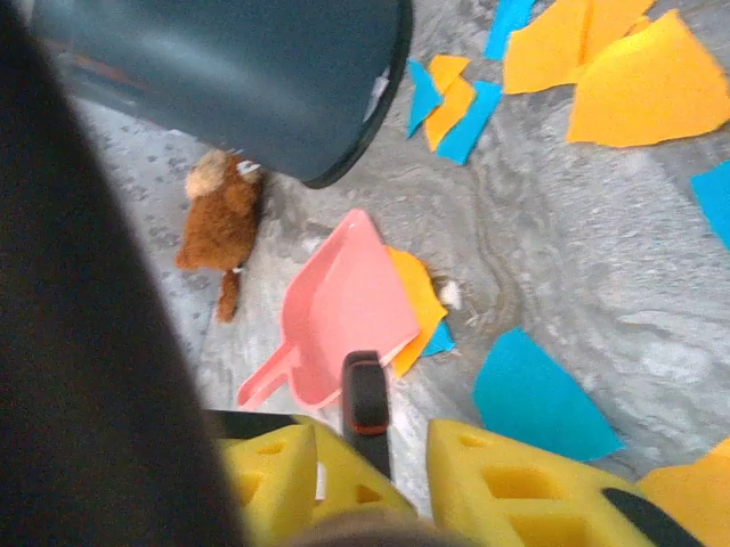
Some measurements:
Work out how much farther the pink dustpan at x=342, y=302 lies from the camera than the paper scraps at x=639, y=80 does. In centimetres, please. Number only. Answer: 18.2
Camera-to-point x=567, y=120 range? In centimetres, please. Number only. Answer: 24.4
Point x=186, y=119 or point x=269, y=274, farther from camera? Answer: point x=269, y=274
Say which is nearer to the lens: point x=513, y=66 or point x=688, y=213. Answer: point x=688, y=213
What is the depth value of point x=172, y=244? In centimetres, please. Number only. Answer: 71.4
